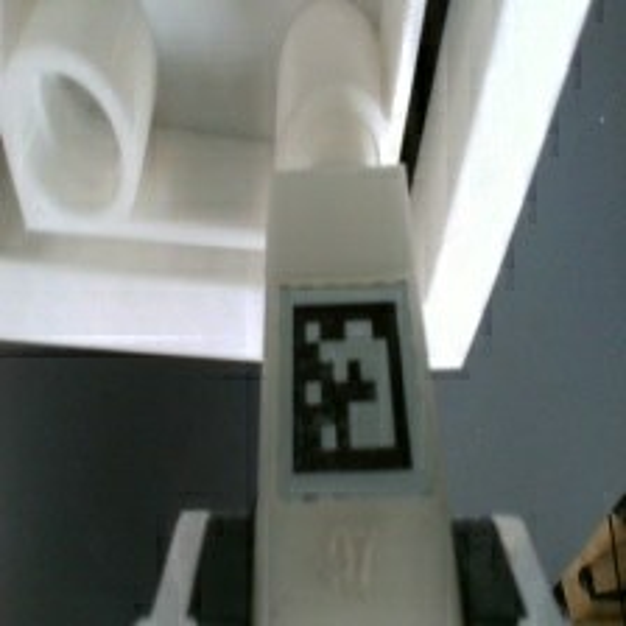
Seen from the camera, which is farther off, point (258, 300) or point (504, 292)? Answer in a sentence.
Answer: Depth comparison of point (258, 300) and point (504, 292): the farther is point (504, 292).
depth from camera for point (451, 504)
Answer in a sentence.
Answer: Measured from the camera, point (451, 504) is 25.4 centimeters away.
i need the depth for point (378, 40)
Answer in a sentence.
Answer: The estimated depth of point (378, 40) from the camera is 12.4 centimeters.
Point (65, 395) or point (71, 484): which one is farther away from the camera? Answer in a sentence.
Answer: Ranking point (65, 395) and point (71, 484) by depth, the farther comes out as point (71, 484).
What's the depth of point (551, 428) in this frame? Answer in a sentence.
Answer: In camera coordinates, point (551, 428) has a depth of 22.7 centimeters.
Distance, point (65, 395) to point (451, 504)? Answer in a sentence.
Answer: The real-world distance between point (65, 395) and point (451, 504) is approximately 20.2 centimeters.
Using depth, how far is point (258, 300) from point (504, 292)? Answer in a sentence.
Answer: distance from point (258, 300) to point (504, 292) is roughly 10.7 centimeters
